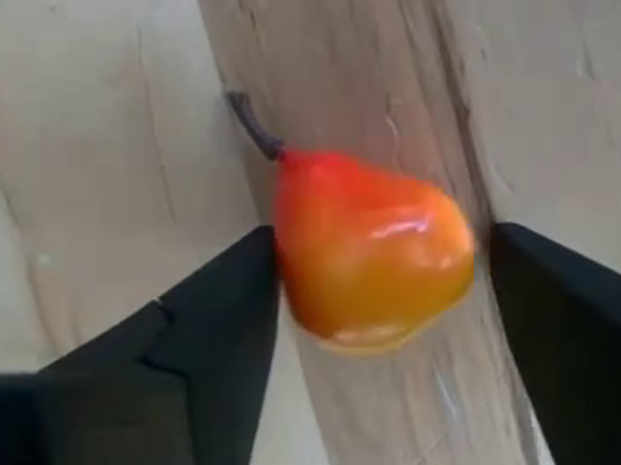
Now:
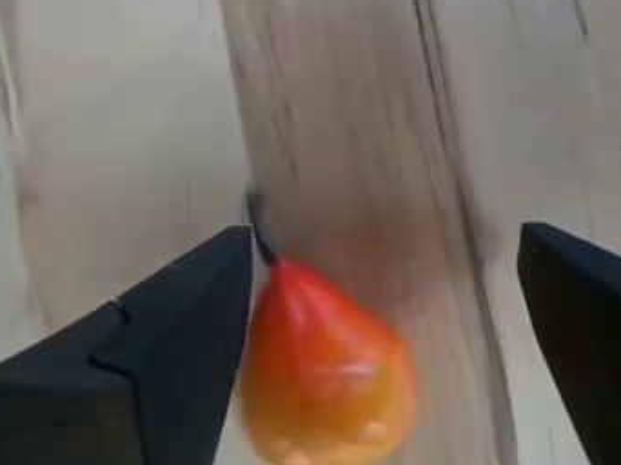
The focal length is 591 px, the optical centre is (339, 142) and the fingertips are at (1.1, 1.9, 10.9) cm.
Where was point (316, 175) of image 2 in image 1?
[278, 28]
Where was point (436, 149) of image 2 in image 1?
out of view
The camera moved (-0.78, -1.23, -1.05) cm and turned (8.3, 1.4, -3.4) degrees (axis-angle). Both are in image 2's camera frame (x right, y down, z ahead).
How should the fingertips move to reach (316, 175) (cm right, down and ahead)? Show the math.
Same point in image 1: (278, 28)
Lens distortion: small
Corrected for the turn = (278, 28) rotated by (-8.3, -1.4, 3.4) degrees = (269, 111)
Disparity in y = 111 - 175 = -64 px
Pixels from centre = 111 - 142 = -31 px
Depth = (focal length × move down - pixels from centre × move ahead) / disparity = (591 × (-1.23) - (-31) × (-1.05)) / (-64) = (-726.93 - 32.55) / (-64) = -759.48 / (-64) = 11.9 cm
Right of the camera = (x - centre x) × depth / focal length = (316 - 339) × 11.9 / 591 = -0.5 cm
Down from the camera = (y - centre y) × depth / focal length = (175 - 142) × 11.9 / 591 = 0.7 cm
Offset = (right, down, depth) - fingertips = (-0.5, 0.7, 11.9) - (1.1, 1.9, 10.9) = (-1.6, -1.2, 1.0) cm
Between the fingers? maybe
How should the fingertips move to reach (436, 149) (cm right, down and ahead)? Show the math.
Same point in image 1: out of view, so can't triangulate
Depth by eye ≈ 11.0 cm
Right of the camera = (x - centre x) × depth / focal length = (436 - 339) × 11.0 / 591 = 1.8 cm
Down from the camera = (y - centre y) × depth / focal length = (149 - 142) × 11.0 / 591 = 0.1 cm
Offset = (right, down, depth) - fingertips = (1.8, 0.1, 11.0) - (1.1, 1.9, 10.9) = (0.7, -1.8, 0.1) cm
Between the fingers? maybe
